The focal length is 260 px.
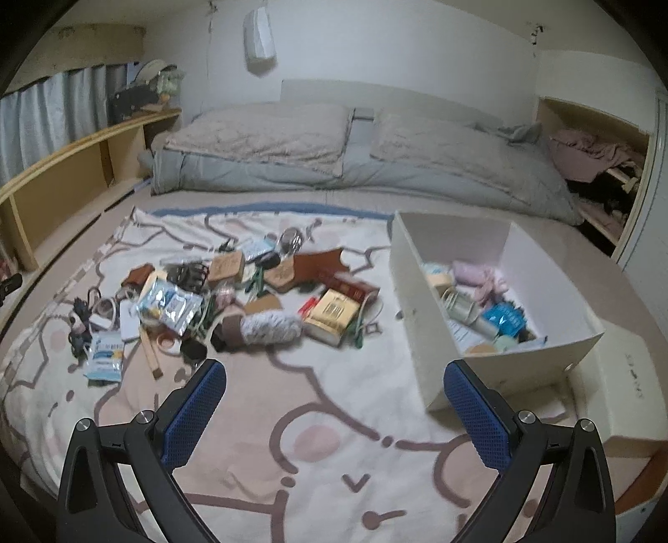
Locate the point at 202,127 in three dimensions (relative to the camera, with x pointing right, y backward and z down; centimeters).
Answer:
(-50.4, -73.7, -60.2)

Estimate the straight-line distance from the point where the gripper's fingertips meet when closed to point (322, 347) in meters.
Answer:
0.210

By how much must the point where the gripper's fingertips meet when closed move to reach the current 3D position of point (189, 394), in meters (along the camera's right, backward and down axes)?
(-0.053, 0.053, 0.002)

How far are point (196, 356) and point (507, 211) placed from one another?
1066 millimetres

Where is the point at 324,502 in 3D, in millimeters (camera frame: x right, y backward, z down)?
(-11, -182, 203)

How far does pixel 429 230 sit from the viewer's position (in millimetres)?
444

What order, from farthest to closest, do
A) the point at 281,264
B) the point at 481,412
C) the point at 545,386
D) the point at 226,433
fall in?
1. the point at 281,264
2. the point at 545,386
3. the point at 226,433
4. the point at 481,412

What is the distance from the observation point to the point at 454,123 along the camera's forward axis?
2.918 ft

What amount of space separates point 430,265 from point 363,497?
409mm

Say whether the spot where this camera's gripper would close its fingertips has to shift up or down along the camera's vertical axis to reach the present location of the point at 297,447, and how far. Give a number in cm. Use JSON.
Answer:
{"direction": "down", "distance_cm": 12.9}

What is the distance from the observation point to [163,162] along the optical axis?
695 millimetres

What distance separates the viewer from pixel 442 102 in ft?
3.096

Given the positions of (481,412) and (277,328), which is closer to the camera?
(481,412)

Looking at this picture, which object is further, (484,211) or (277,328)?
(484,211)

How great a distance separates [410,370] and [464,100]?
4.379 ft

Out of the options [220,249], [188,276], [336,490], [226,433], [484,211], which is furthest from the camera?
[484,211]

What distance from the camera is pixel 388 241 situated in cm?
55.7

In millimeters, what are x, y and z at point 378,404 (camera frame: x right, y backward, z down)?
(48, -273, 134)

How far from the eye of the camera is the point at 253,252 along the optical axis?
47.7 centimetres

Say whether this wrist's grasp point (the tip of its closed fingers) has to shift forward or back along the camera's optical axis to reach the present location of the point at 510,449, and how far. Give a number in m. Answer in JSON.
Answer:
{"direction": "back", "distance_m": 0.077}

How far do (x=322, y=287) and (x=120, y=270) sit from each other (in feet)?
1.479

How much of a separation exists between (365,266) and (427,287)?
0.215m

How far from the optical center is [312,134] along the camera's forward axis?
80.4cm

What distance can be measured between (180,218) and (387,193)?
655 mm

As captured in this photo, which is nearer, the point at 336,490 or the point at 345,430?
the point at 336,490

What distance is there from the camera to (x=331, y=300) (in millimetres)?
367

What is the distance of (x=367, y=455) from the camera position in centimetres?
22.5
